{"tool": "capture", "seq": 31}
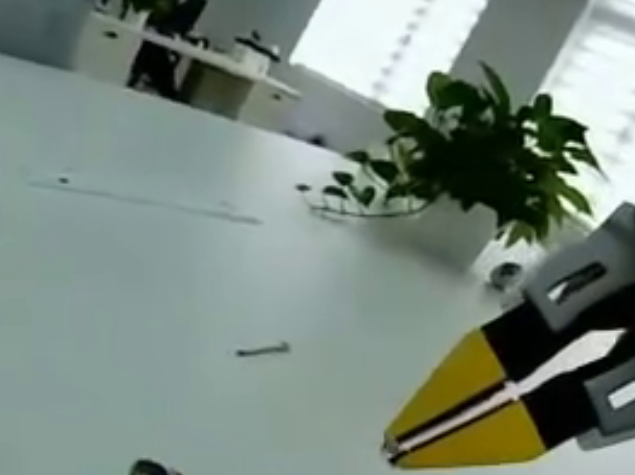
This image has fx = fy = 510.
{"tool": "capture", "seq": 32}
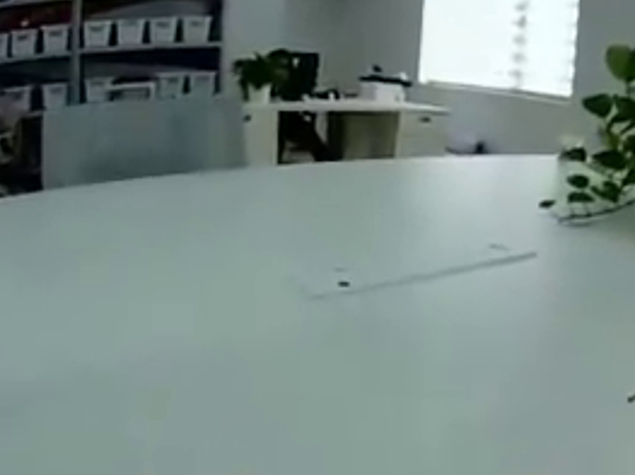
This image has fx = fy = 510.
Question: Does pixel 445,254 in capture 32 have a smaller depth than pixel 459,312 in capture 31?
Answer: Yes

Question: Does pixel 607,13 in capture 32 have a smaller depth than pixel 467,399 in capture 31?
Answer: No

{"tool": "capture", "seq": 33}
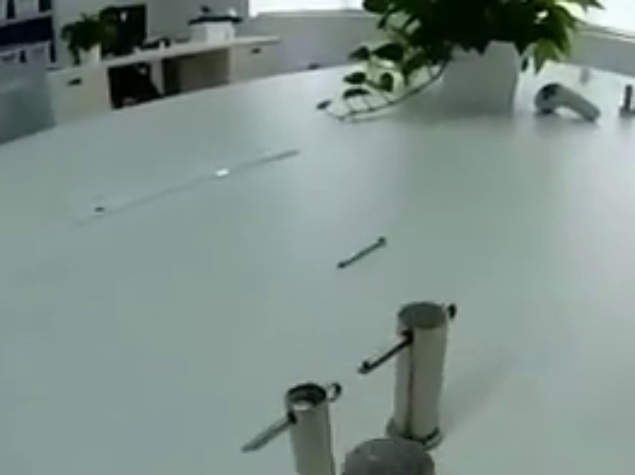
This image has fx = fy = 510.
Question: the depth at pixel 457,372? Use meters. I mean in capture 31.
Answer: 0.158 m

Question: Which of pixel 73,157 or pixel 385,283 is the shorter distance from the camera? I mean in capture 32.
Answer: Pixel 385,283

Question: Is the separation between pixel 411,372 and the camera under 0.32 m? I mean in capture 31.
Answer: No

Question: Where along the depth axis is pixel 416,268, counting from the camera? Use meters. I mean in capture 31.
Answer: 0.780 m

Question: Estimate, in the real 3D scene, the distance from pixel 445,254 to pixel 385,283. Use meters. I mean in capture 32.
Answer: 0.117 m

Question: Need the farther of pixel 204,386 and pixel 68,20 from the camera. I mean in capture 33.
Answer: Pixel 68,20

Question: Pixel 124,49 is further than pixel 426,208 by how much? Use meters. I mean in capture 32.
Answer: 3.744 m

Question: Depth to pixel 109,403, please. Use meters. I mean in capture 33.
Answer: 0.239 m

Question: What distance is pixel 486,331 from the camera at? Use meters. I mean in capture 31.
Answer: 0.163 m

